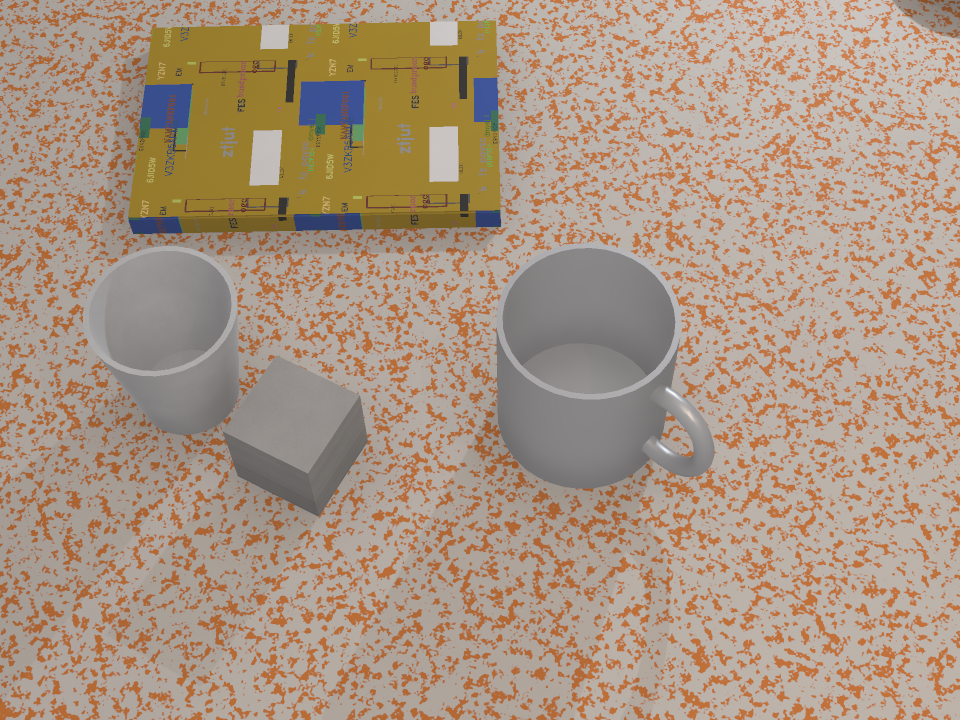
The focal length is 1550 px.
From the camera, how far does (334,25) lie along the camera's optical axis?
939mm

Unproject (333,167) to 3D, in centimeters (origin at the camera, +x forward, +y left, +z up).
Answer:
(88.3, 8.4, 11.0)

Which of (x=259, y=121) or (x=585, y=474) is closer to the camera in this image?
(x=585, y=474)

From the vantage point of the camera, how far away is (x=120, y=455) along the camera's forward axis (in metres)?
0.807

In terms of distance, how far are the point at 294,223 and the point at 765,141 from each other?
27.9cm

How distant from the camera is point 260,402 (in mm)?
765

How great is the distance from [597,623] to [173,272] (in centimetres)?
27.7

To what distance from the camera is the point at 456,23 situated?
93.8 centimetres

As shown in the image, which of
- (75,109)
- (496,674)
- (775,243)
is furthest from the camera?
(75,109)

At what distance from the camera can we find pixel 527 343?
0.812m

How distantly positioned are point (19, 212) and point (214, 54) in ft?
0.491

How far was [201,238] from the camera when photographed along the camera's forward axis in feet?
2.878

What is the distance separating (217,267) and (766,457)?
297 mm

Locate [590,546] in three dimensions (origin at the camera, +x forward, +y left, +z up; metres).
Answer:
(0.776, -0.056, -0.094)

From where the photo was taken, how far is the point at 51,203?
2.925ft

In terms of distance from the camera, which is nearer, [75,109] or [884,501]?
[884,501]

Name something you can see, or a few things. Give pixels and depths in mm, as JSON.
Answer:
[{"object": "book", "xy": [318, 128], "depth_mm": 898}, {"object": "cup", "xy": [169, 331], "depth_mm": 820}]

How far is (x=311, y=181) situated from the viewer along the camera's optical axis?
878 millimetres
